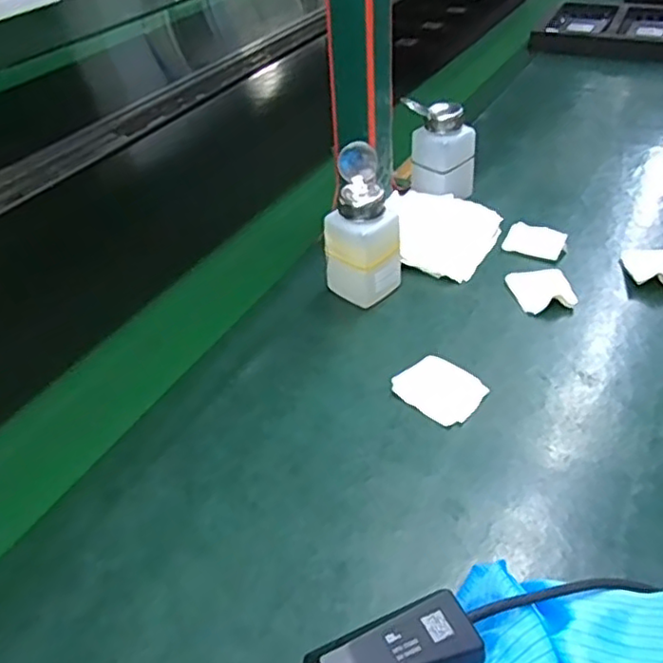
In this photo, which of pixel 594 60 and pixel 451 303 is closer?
pixel 451 303

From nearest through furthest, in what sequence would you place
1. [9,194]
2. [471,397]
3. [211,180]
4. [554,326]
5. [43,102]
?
[471,397], [554,326], [9,194], [211,180], [43,102]

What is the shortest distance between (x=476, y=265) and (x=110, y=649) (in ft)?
1.434

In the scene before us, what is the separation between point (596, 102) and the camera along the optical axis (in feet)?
2.880

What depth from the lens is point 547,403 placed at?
1.549 ft

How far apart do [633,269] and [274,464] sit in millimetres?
373

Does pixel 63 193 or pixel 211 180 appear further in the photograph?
pixel 211 180

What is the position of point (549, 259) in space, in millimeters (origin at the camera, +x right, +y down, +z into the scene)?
(207, -68, 606)

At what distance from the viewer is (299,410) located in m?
0.481

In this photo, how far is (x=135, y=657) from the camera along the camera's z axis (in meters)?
0.354

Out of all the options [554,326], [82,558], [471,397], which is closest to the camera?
[82,558]

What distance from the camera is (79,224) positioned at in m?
0.851

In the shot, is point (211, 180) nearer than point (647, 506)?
No

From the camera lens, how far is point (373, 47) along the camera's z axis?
55.3 cm

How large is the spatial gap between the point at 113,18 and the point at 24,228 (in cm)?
155.6

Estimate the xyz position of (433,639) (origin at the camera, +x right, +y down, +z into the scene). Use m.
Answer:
(0.041, 0.125, 0.258)

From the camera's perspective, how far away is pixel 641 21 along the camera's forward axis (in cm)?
108.1

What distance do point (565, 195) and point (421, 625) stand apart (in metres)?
0.556

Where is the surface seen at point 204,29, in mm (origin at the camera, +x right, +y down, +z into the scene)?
(-471, -1119, 2369)

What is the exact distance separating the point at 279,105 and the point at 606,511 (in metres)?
0.797

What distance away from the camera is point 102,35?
2.046 m

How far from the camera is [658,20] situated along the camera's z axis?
1082 millimetres

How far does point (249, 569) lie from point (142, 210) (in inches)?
25.94
